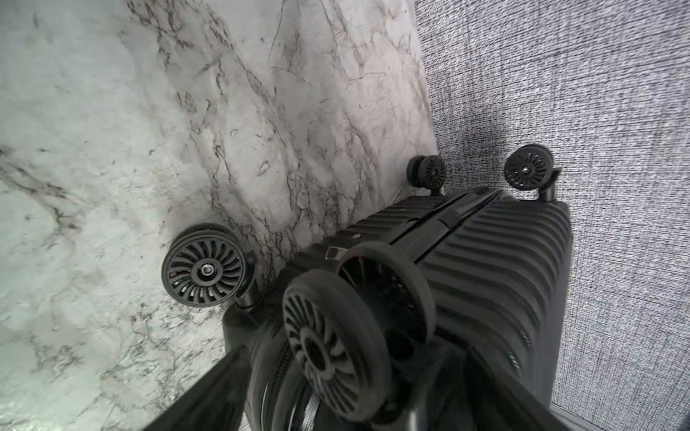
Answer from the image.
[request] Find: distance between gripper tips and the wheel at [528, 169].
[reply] Approximately 33.4 centimetres
